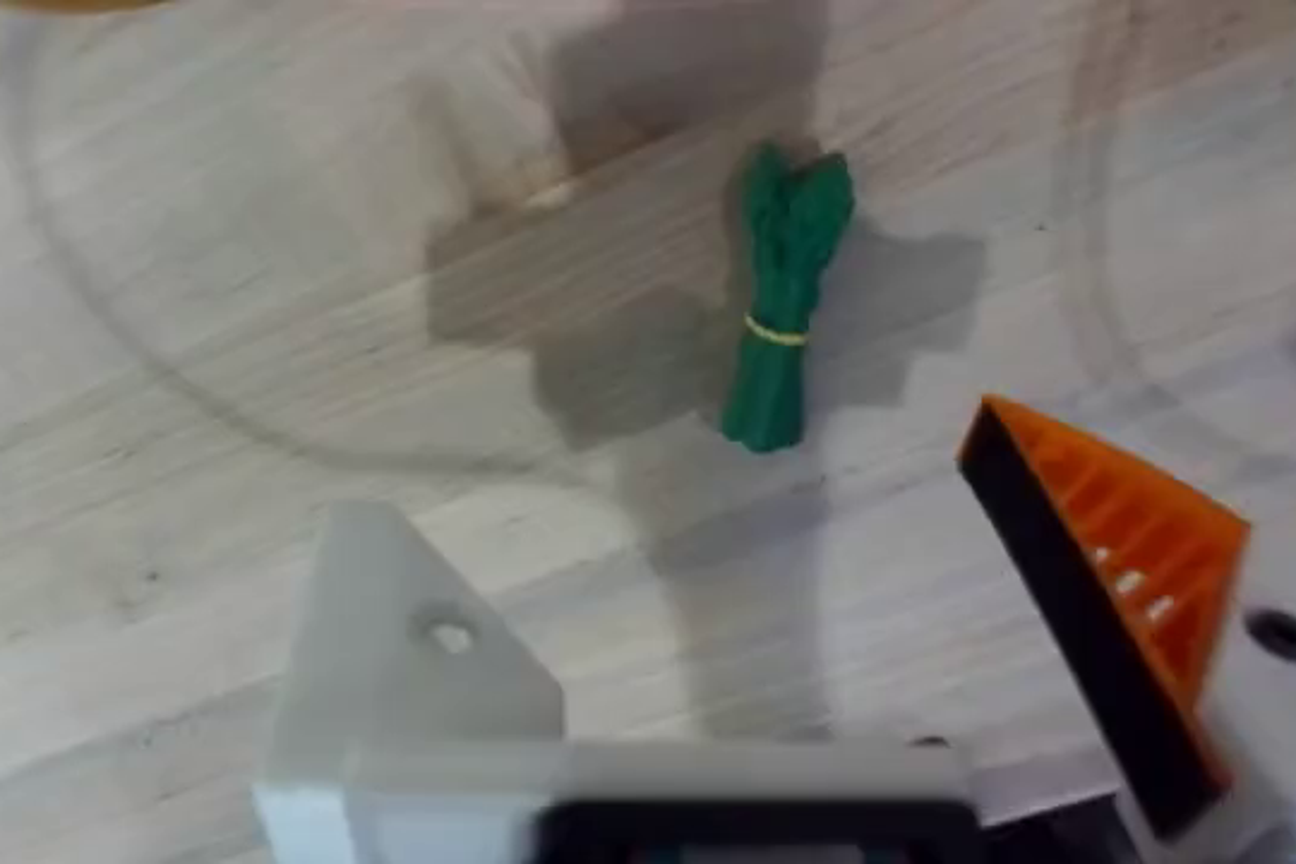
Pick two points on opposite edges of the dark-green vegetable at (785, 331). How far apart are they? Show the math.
Actual span ~ 9.0 cm
Edge pixels: (777, 449), (797, 164)
Span in the image = sqrt((797 - 777)**2 + (449 - 164)**2) = 286 px
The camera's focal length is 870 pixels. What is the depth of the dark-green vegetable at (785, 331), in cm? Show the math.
Depth = focal length * actual span / span in the image = 870 * 9.0 / 286 = 27.4 cm
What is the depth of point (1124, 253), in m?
0.287
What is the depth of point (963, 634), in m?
0.342
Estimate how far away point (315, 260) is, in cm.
28.9
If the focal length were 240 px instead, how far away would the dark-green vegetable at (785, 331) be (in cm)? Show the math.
Depth = focal length * actual span / span in the image = 240 * 9.0 / 286 = 7.6 cm
